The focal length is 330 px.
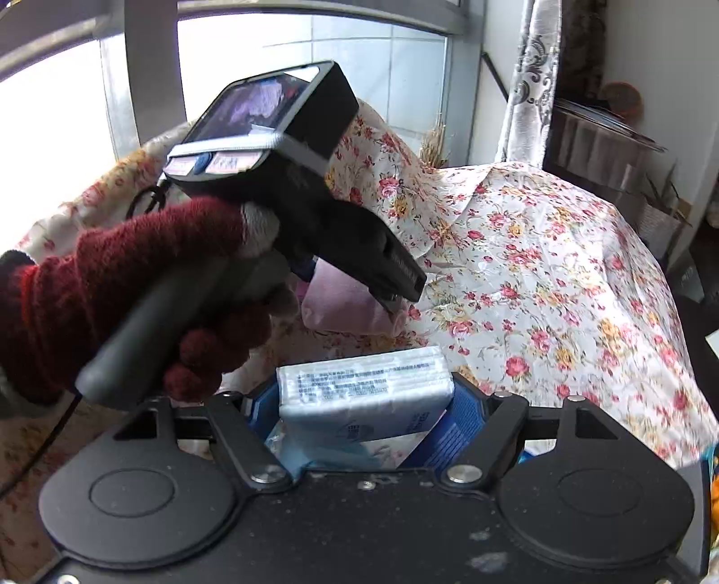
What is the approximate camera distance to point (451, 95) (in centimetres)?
105.6

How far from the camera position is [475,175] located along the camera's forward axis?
1.683 ft

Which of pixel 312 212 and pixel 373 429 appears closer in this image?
pixel 373 429

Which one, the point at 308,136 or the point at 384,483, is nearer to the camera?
the point at 384,483

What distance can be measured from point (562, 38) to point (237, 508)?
877mm

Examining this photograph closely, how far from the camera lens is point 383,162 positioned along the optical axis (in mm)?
376

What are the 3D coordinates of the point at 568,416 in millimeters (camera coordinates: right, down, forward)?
(53, 32, 73)

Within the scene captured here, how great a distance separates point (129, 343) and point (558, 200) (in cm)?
58.1

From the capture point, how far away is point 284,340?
271 mm

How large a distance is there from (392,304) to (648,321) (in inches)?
14.50

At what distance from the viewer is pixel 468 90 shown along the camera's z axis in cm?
101.2

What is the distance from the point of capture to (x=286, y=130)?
0.110 meters

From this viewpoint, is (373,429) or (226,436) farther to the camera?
(373,429)

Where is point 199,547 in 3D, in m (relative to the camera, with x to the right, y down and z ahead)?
(-0.025, 0.037, 0.034)

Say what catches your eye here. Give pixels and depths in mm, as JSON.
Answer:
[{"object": "tissue pack", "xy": [364, 390], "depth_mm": 111}]

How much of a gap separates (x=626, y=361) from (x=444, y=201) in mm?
346

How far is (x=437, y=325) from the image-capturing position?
0.318 m

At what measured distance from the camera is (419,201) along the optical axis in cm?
39.3
